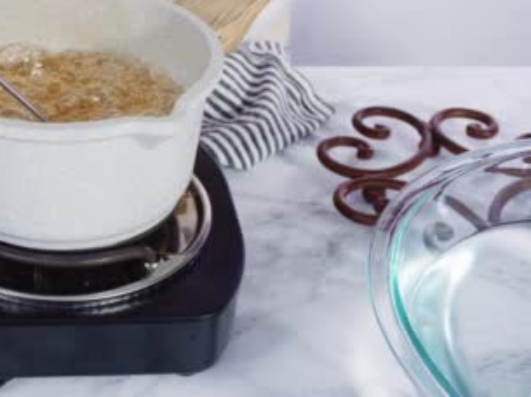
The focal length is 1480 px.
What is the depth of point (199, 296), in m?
0.80
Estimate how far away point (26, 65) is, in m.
0.89
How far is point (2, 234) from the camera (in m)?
0.80
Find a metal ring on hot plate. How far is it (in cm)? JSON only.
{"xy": [75, 300], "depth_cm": 78.6}
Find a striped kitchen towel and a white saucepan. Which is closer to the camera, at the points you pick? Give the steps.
Striped kitchen towel: at (260, 107), depth ≈ 103.6 cm
White saucepan: at (107, 152), depth ≈ 74.9 cm
Compare the depths: 74.9 < 103.6
Answer: white saucepan
